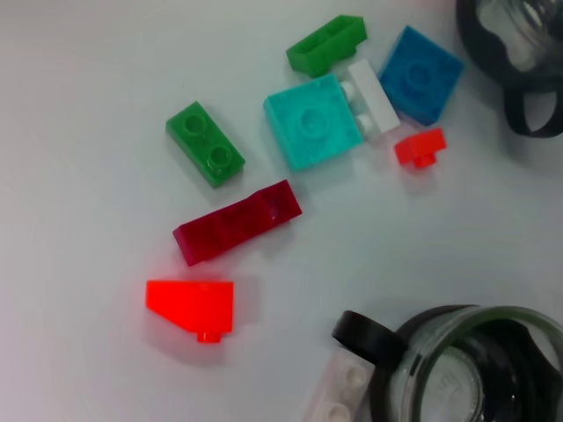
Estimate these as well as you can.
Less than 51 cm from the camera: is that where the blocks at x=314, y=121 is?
Yes
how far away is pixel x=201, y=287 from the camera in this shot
Roughly 19 cm from the viewpoint.
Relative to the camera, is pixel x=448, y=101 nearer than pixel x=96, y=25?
No
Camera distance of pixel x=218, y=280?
About 21 cm.
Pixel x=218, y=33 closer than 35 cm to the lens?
Yes
